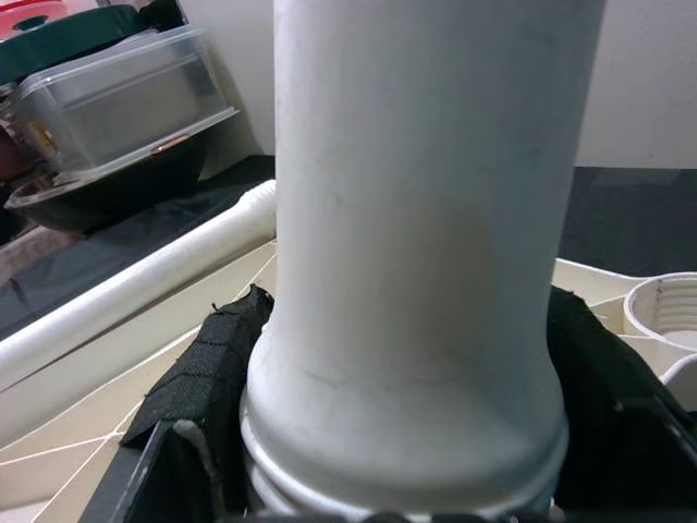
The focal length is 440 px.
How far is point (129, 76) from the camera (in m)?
0.654
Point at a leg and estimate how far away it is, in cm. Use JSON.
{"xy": [415, 219], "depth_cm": 5.9}
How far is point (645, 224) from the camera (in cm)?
33.8
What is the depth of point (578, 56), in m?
0.055
